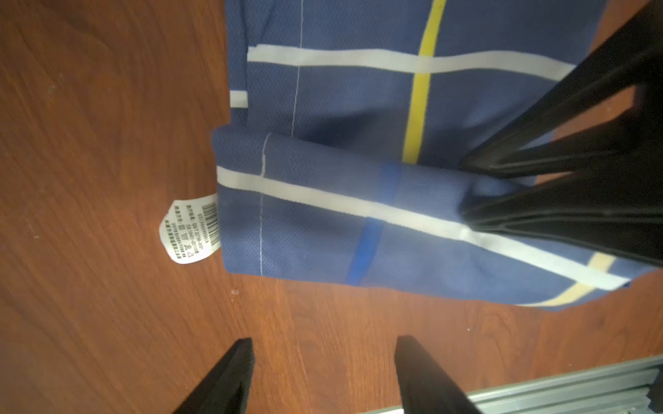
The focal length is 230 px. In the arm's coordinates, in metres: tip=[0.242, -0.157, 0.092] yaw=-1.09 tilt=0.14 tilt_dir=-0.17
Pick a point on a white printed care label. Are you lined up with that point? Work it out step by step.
White printed care label: pixel (190, 225)
Spot straight below the gripper: (322, 272)
Gap right in the image ≈ -0.087 m
Gap up in the image ≈ 0.016 m
Image right, in the arm's axes = (cos(yaw), sin(yaw)) = (cos(-1.09), sin(-1.09)) = (0.462, -0.887)
Image up, in the arm's axes = (-sin(yaw), cos(yaw)) = (0.887, 0.462)
Move = gap right × image right + gap up × image up = -0.087 × (0.462, -0.887) + 0.016 × (0.887, 0.462) = (-0.026, 0.085) m
Goal = tip + move = (0.242, -0.157) + (-0.026, 0.085) = (0.216, -0.072) m
Distance to move = √((-0.026)² + 0.085²) = 0.089 m
Lined up (within 0.02 m)? 0.089 ≥ 0.02, so no
